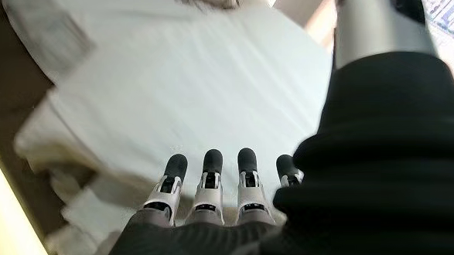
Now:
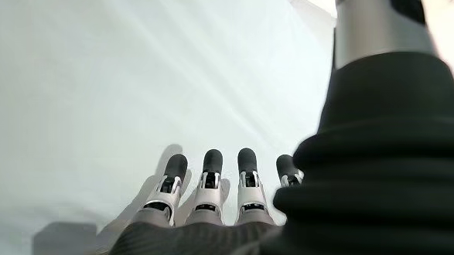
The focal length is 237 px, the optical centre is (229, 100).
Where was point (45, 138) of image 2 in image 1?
[210, 131]
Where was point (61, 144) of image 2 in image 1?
[218, 136]
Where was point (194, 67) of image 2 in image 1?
[286, 113]
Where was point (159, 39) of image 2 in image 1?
[264, 91]
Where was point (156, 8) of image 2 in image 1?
[261, 71]
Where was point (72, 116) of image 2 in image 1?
[222, 123]
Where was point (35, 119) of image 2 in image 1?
[205, 120]
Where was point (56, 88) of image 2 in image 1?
[214, 106]
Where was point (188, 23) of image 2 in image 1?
[280, 84]
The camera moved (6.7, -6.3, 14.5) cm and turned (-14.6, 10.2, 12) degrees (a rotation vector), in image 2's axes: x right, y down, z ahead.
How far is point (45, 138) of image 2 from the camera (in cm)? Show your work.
Match in image 1: (210, 131)
Lens distortion: small
With the camera's turn undone = (210, 131) rotated by (14.6, -10.2, -12) degrees = (167, 78)
Shift in x = 167 - 45 = 122 px
Pixels from centre = 167 - 229 = -62 px
Depth = (focal length * move right - pixels from centre * move ahead) / shift = (237 * 6.7 - (-62) * 14.5) / 122 = (1587.9 - (-899)) / 122 = 2486.9 / 122 = 20.4 cm
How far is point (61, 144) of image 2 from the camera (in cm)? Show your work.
Match in image 1: (218, 136)
Lens distortion: small
With the camera's turn undone = (218, 136) rotated by (14.6, -10.2, -12) degrees = (177, 82)
Shift in x = 177 - 61 = 116 px
Pixels from centre = 177 - 229 = -52 px
Depth = (focal length * move right - pixels from centre * move ahead) / shift = (237 * 6.7 - (-52) * 14.5) / 116 = (1587.9 - (-754)) / 116 = 2341.9 / 116 = 20.2 cm
